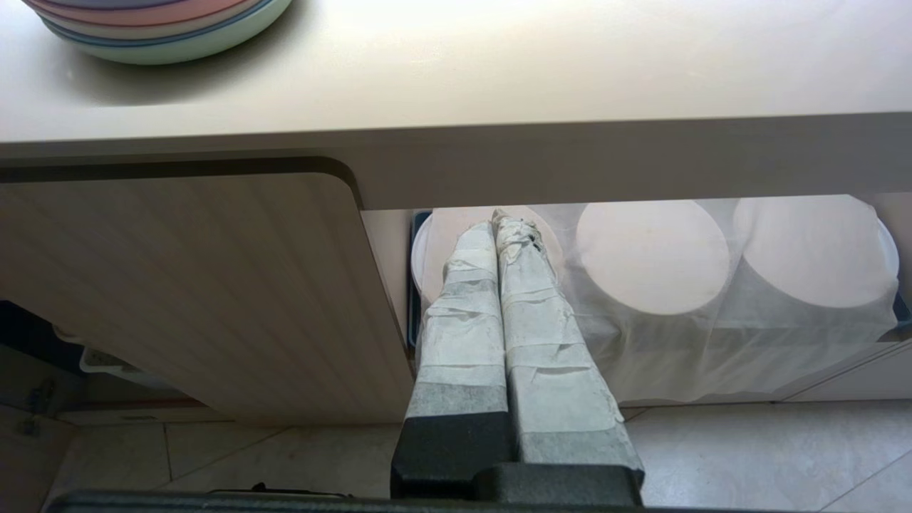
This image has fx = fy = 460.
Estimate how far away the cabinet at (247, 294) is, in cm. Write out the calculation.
Physical size ≈ 40.9 cm
Edges: (11, 301), (385, 290)
Size in pixels = √((385 − 11)² + (301 − 290)²) = 374 px
Depth = focal length × physical size / size in pixels = 460 × 40.9 / 374 = 50.3 cm
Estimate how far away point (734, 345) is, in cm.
72.5
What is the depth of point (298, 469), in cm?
101.7
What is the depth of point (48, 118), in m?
0.314
